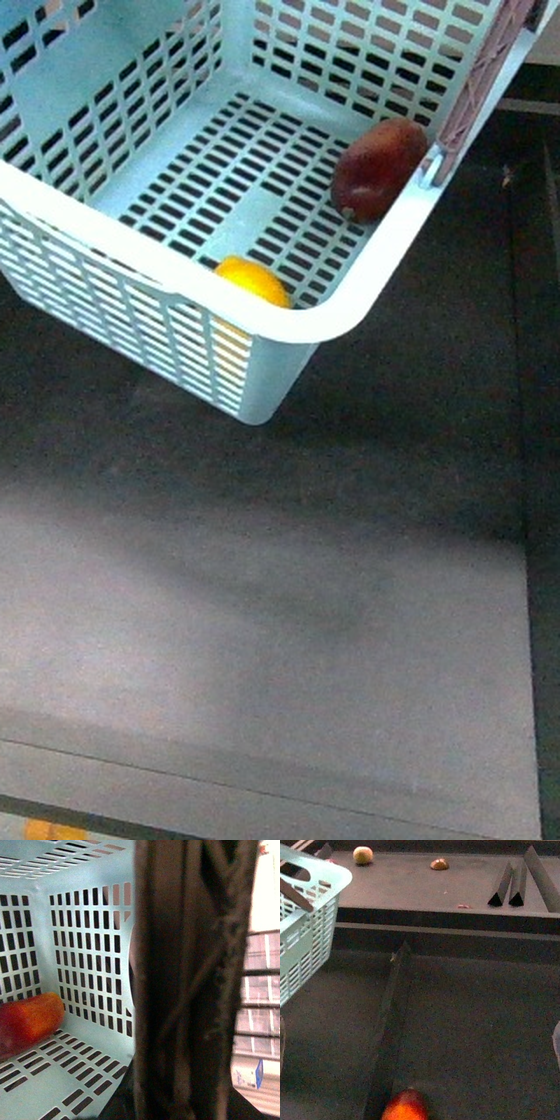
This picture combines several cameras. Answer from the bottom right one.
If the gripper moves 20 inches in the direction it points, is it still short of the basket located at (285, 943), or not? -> no
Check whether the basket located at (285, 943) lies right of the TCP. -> no
